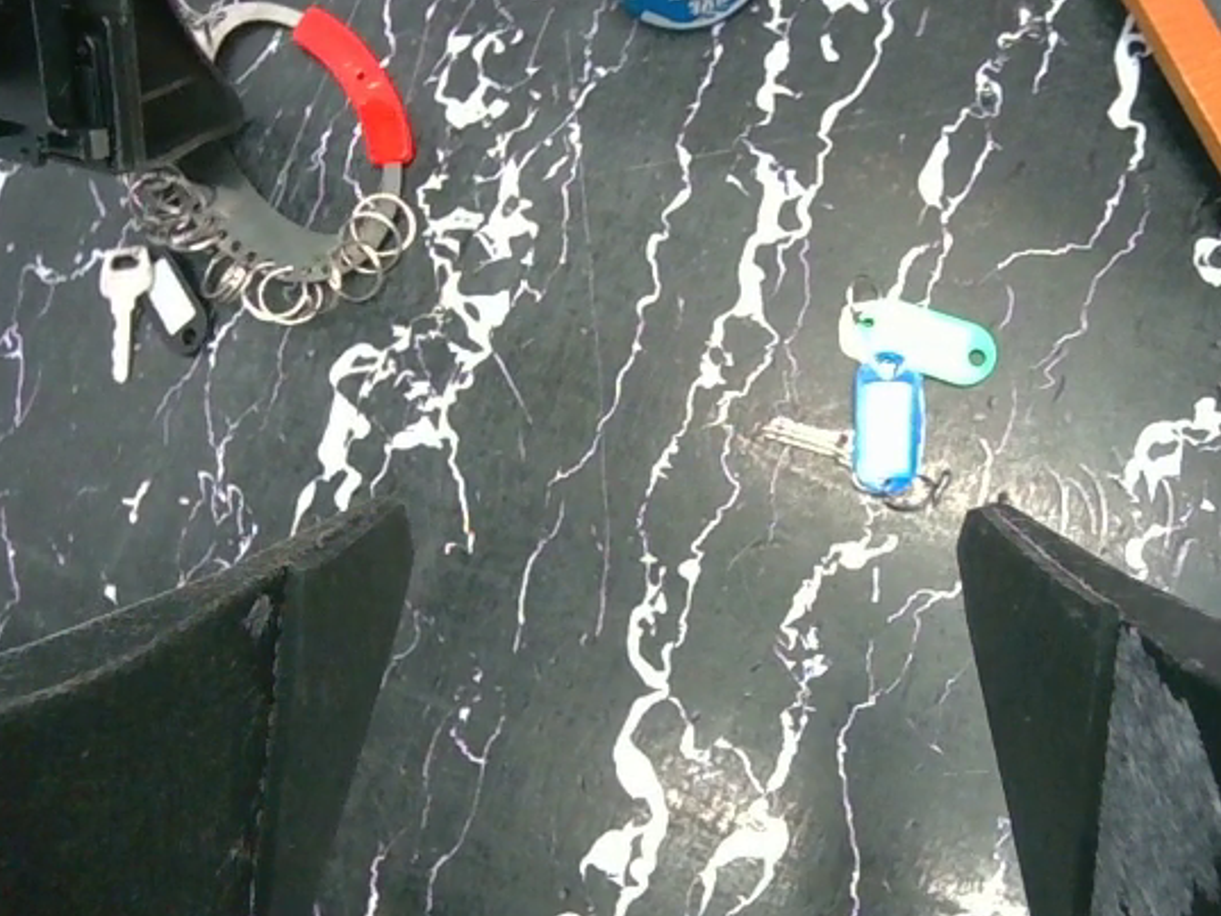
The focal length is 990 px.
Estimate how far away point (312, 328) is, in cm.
37.4
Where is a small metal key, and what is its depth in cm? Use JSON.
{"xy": [123, 264], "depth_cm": 38.9}
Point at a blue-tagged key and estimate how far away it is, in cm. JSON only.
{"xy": [887, 439], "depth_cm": 33.4}
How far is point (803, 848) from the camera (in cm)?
32.0
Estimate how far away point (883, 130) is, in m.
0.362
